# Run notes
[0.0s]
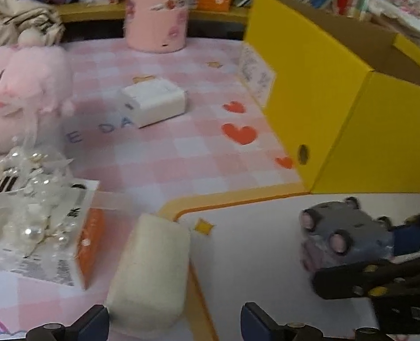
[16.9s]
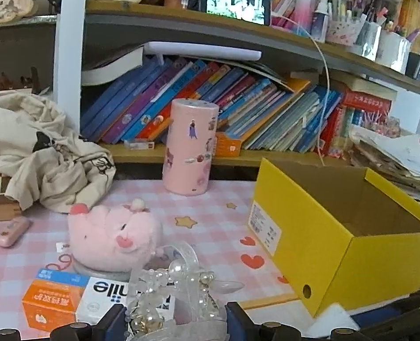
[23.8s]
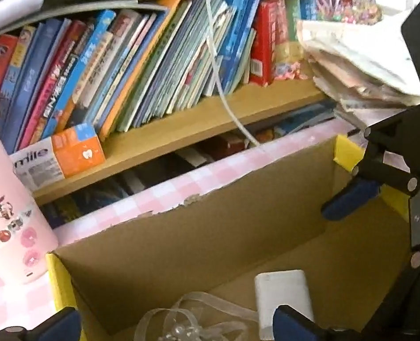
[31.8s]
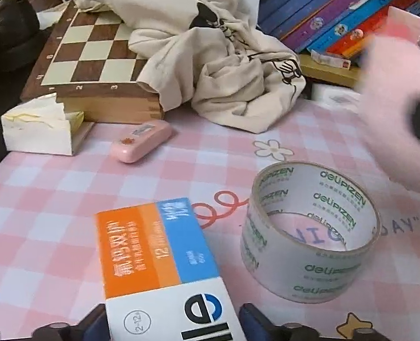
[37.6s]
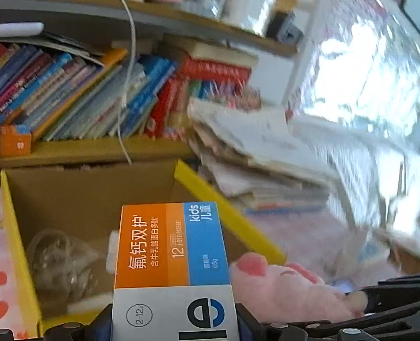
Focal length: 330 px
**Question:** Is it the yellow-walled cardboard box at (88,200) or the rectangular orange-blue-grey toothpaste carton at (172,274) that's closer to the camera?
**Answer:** The rectangular orange-blue-grey toothpaste carton

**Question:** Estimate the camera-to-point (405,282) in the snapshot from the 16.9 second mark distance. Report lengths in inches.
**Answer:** 15.7 inches

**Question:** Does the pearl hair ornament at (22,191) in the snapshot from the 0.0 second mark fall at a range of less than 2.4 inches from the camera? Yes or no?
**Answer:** No

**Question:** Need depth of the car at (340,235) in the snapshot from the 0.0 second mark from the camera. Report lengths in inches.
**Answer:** 6.7 inches

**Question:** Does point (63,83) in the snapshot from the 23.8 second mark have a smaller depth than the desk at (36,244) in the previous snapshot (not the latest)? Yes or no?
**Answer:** No

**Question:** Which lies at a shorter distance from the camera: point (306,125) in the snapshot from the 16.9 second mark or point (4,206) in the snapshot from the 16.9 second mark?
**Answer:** Point (4,206) in the snapshot from the 16.9 second mark

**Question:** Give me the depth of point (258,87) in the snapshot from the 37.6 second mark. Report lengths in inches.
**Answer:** 33.4 inches

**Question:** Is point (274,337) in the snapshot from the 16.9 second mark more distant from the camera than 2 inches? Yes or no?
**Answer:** Yes

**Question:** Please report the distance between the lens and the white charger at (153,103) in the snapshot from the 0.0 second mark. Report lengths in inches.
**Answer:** 11.3 inches

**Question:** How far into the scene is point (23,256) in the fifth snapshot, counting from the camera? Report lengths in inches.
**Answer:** 8.3 inches

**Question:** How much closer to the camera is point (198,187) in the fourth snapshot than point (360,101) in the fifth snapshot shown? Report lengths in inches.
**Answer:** 54.5 inches

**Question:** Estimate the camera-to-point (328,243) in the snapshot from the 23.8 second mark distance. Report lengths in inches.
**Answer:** 12.2 inches

